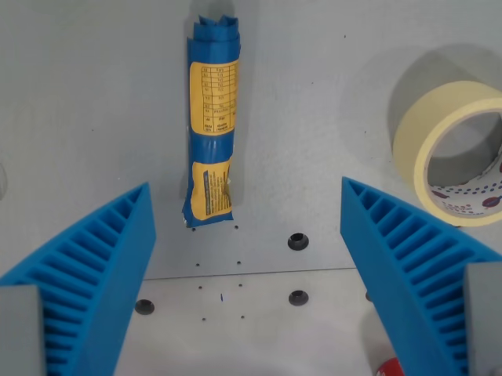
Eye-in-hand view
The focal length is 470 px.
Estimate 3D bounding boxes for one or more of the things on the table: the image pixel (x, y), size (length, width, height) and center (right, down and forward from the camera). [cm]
blue wrapped snack bar: [214, 48], [15.2, 3.6, 3.4], [-2.8, -4.3, 34.4] cm

